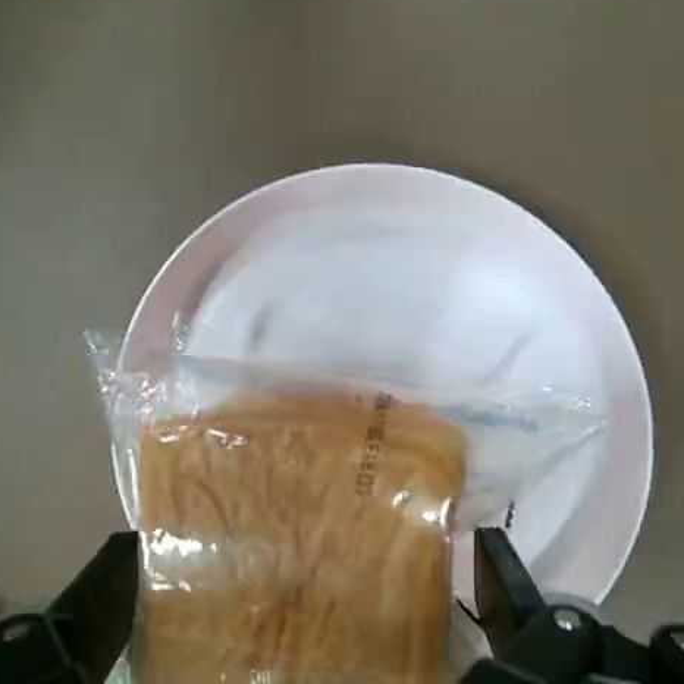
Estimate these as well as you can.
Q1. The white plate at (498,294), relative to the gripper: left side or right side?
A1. Right, no doubt.

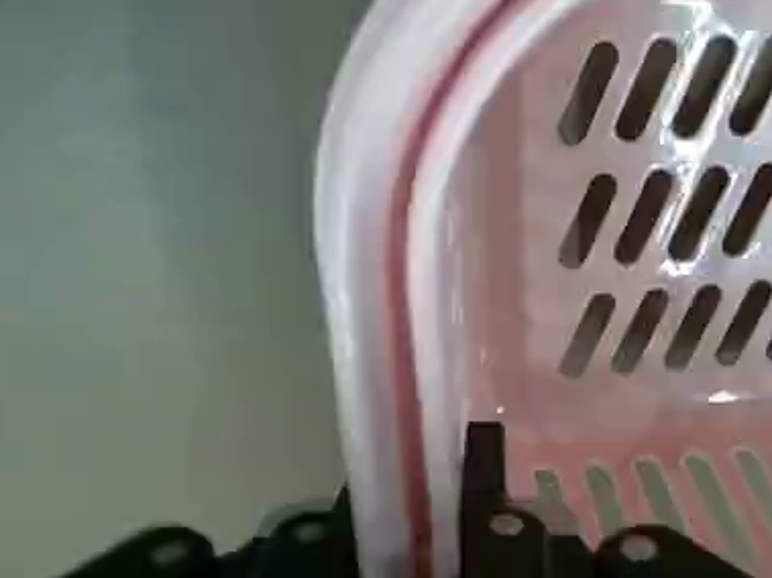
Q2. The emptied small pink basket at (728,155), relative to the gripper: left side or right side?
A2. Right, no doubt.

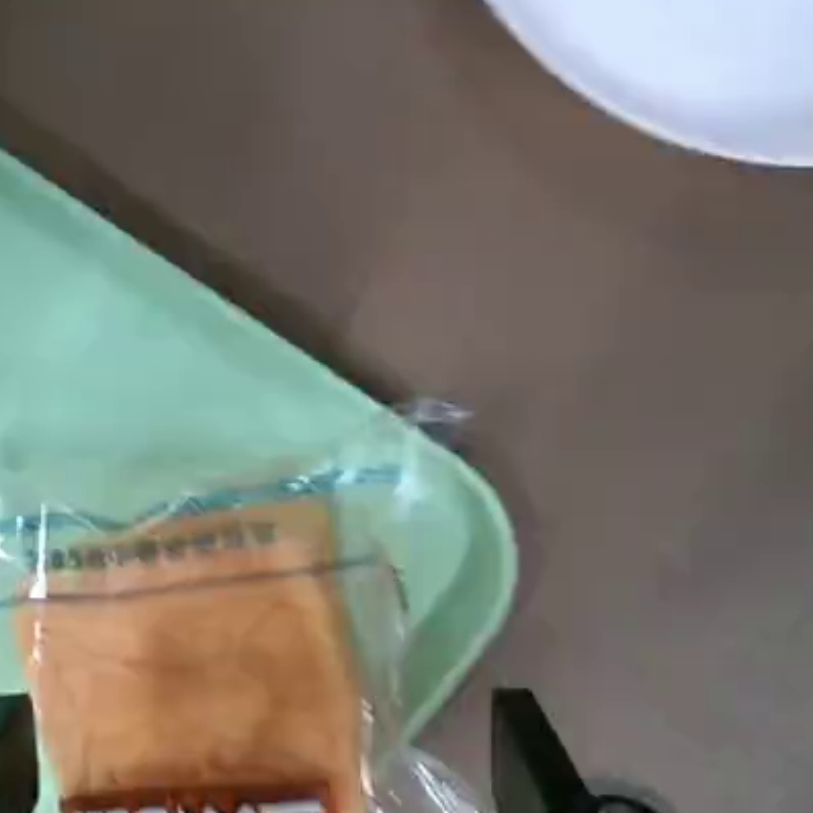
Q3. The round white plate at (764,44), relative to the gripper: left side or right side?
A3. Right, no doubt.

